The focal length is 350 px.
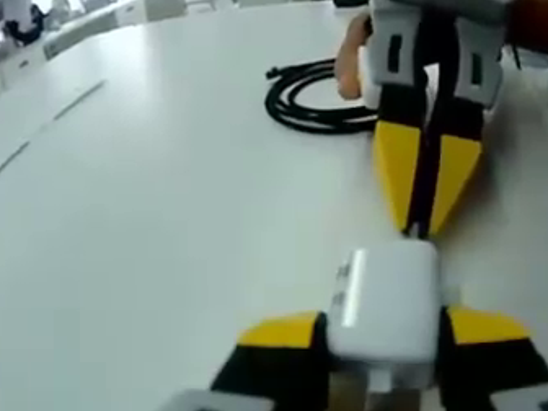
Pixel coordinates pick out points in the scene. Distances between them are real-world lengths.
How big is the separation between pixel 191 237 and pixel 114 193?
0.093 m

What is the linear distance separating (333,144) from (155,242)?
0.135 metres

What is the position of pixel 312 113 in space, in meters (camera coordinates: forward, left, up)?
(0.259, -0.028, 0.071)

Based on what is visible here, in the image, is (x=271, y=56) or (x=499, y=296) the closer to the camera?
(x=499, y=296)

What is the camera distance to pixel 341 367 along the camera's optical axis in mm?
99

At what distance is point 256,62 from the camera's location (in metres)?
0.396

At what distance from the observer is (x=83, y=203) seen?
0.797 ft

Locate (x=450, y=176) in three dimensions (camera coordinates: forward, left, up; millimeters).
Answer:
(149, -84, 12)

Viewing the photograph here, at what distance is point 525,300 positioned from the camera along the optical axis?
116mm

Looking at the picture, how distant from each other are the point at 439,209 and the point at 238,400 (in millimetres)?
123

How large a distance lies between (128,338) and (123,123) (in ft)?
0.831

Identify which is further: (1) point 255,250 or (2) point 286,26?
(2) point 286,26

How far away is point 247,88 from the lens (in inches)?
13.29

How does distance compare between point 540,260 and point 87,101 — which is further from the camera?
point 87,101

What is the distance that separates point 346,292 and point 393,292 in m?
0.016

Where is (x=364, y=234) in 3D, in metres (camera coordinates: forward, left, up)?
(0.169, -0.045, -0.015)

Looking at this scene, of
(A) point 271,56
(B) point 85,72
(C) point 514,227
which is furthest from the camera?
(B) point 85,72

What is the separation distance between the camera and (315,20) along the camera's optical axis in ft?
1.743

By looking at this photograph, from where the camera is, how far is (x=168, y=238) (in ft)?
0.646

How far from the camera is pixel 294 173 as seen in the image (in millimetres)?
218

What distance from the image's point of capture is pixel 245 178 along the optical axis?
0.224 m

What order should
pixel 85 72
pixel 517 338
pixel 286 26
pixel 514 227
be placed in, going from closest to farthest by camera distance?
pixel 517 338, pixel 514 227, pixel 286 26, pixel 85 72

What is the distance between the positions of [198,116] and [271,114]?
0.077 meters
